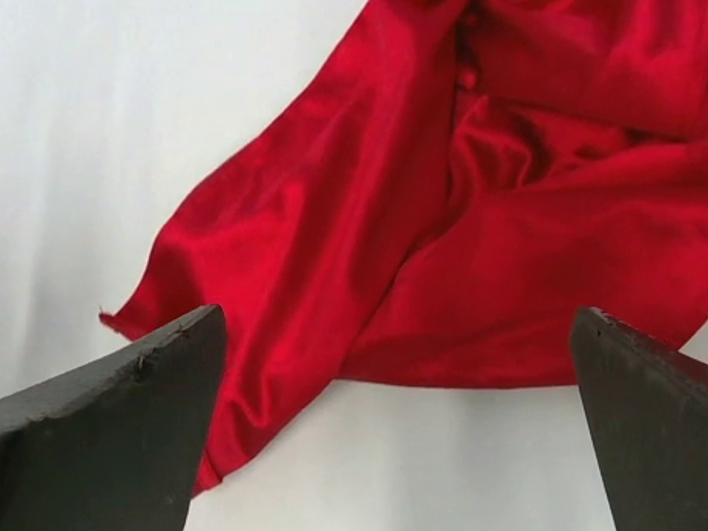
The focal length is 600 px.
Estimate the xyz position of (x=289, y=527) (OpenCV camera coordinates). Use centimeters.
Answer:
(-3.0, 12.2, 28.5)

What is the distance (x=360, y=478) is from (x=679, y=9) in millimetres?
243

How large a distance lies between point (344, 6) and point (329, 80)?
0.065 meters

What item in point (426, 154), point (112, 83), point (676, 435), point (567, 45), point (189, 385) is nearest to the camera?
point (676, 435)

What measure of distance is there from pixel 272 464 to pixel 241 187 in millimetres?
143

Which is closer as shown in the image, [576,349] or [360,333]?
[576,349]

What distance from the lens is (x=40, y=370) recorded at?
0.396 metres

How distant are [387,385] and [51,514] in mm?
198

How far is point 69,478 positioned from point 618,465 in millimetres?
97

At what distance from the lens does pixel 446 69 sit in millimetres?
281

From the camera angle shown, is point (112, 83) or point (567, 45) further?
point (112, 83)

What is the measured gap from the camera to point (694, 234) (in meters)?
0.200

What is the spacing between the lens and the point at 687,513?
87 millimetres

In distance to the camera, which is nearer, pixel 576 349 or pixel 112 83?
pixel 576 349

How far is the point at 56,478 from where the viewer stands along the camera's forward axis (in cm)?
8.2

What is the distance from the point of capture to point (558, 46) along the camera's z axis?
0.244 m

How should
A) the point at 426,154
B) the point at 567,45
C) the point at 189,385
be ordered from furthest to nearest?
the point at 426,154, the point at 567,45, the point at 189,385

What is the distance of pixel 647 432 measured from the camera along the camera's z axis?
0.333ft

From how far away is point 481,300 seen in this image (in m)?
0.234

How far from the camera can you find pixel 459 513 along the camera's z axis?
9.82 inches

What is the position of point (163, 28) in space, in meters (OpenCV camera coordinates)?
(-0.137, -0.172, 0.441)

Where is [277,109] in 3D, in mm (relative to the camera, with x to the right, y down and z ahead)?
(-46, -94, 364)

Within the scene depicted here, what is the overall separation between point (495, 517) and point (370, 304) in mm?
101
